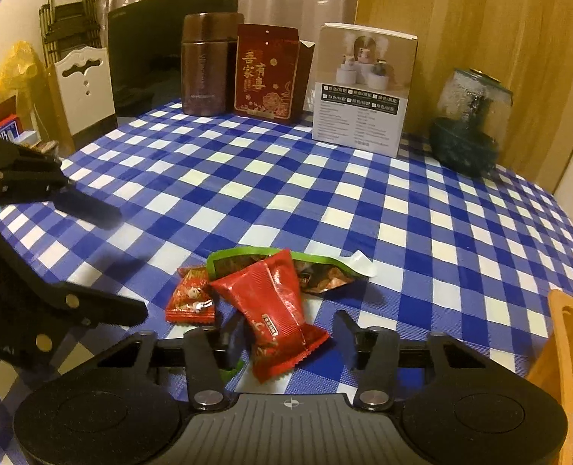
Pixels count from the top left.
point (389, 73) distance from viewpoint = 31.1 centimeters
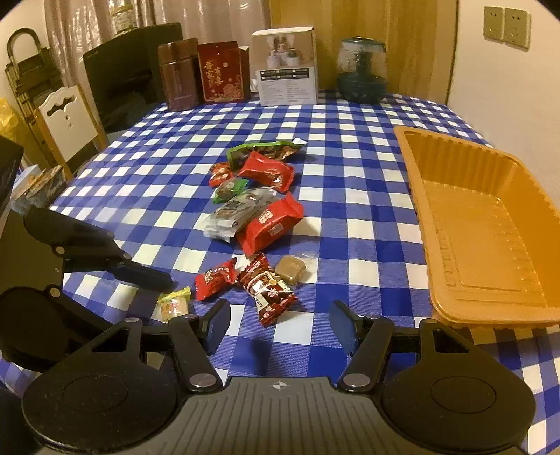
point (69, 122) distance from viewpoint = 97.3 centimeters
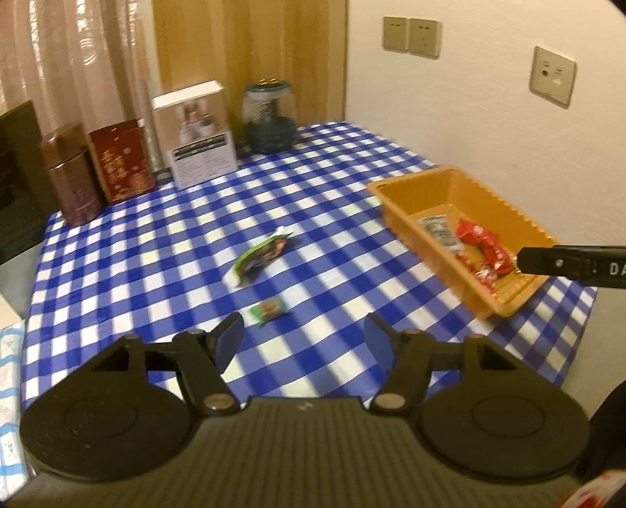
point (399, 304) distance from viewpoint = 33.1 centimeters
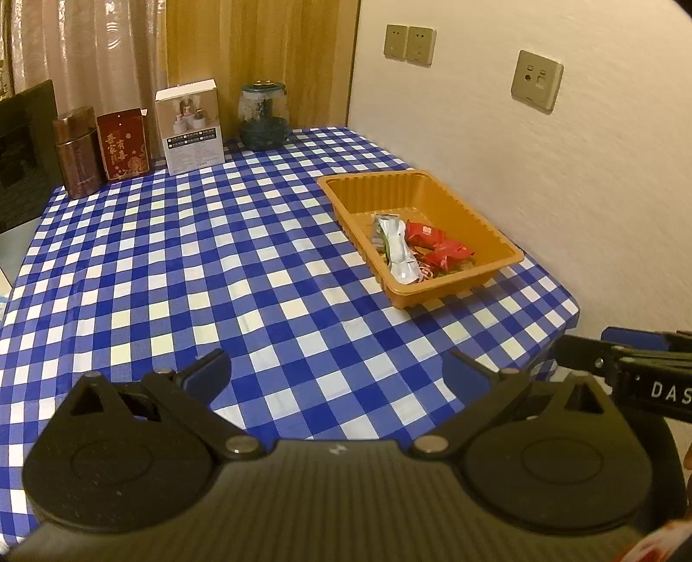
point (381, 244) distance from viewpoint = 45.6 centimeters
